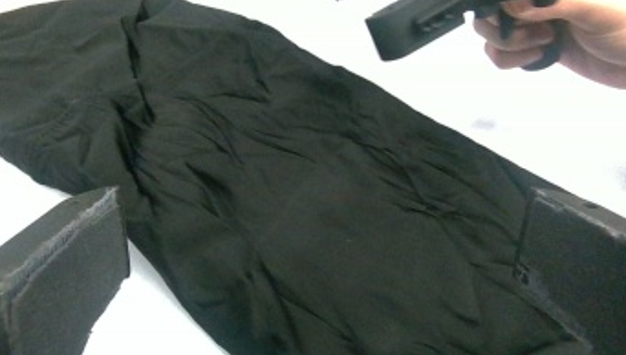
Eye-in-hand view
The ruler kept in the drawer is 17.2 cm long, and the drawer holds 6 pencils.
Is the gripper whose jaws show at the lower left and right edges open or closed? It is open, with its two jaws wide apart.
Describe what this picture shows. A wrinkled black piece of fabric, likely a garment, lies on a white surface between two dark gripper jaws, while a hand at the top right holds a black device.
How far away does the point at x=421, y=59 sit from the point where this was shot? roughly 12.7 inches
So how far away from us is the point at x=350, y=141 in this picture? roughly 9.4 inches
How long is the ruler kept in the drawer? 17.2 cm
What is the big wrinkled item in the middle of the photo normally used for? It looks like a piece of clothing, which is normally worn on the body.
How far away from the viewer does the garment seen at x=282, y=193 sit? roughly 8.0 inches
